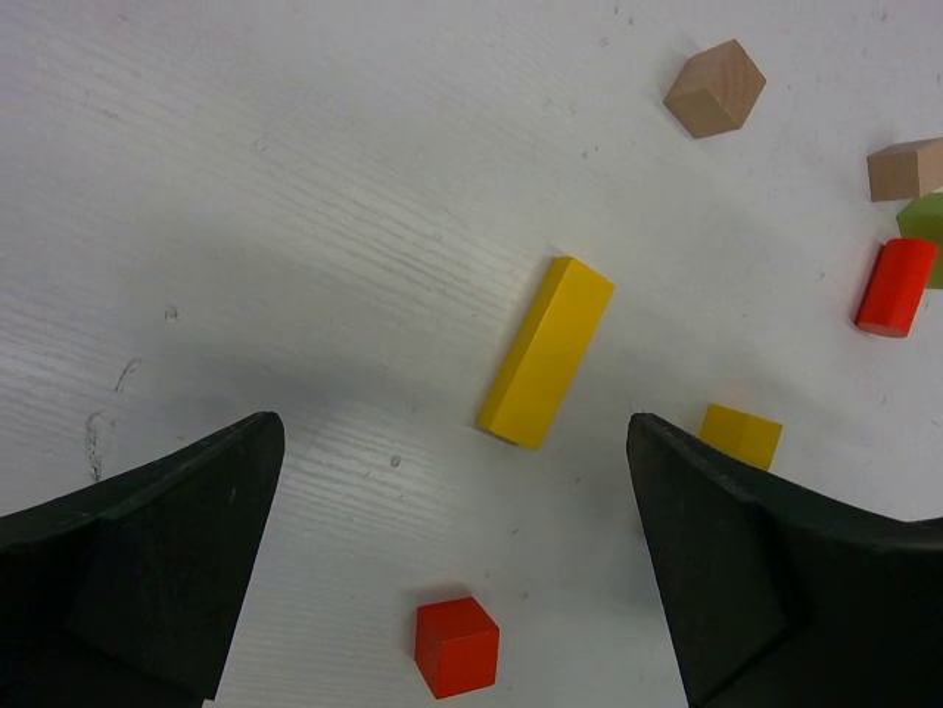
Turning the photo upside down by flipping it top to bottom, on which side would the brown block at pixel [715, 92] appear, right or left? -> Right
Turn the picture upside down. Is the brown block at pixel [715, 92] now to the left or right of the red cylinder at pixel [905, 258]? -> Right
Turn this photo 90° to the right: does the red cube at pixel [457, 634] end up below or above the red cylinder at pixel [905, 258]? -> Above
